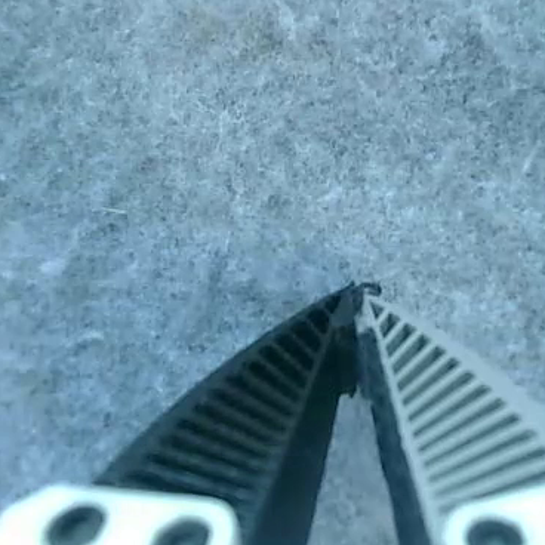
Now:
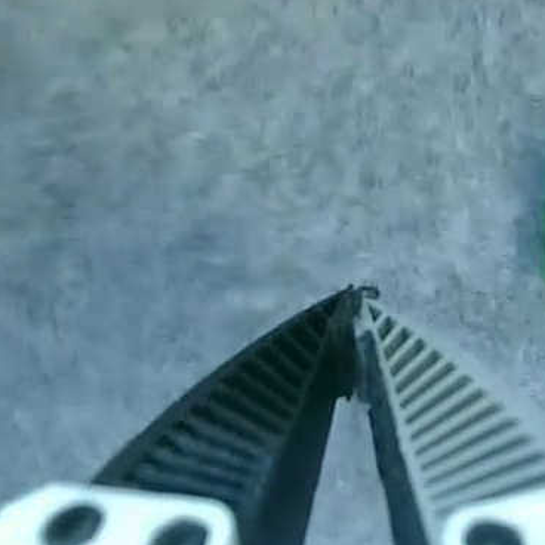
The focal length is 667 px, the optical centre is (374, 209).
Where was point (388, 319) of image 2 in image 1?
on the gripper
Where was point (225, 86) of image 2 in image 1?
out of view
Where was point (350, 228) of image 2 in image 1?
out of view
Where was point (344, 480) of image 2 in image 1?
[229, 277]
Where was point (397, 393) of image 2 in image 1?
on the gripper
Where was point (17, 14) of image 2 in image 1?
out of view
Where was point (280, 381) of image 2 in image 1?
on the gripper
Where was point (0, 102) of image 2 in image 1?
out of view
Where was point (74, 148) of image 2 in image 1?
out of view
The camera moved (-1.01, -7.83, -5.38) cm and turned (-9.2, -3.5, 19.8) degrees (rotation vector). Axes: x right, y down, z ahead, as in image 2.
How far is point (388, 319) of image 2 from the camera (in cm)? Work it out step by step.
In image 1: it moves with the camera, so can't triangulate
Depth by eye: about 11.6 cm
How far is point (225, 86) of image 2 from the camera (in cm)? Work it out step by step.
In image 1: out of view, so can't triangulate
Depth by eye: about 18.6 cm
